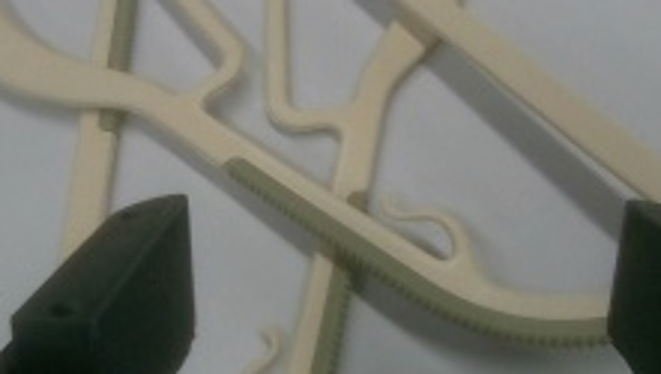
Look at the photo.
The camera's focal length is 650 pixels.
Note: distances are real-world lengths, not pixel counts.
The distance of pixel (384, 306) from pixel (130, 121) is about 9.8 cm.
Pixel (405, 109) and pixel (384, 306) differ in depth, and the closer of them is pixel (384, 306).
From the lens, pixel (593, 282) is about 17.3 cm away.
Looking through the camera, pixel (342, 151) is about 19.3 cm away.
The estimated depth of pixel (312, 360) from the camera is 16.6 cm.
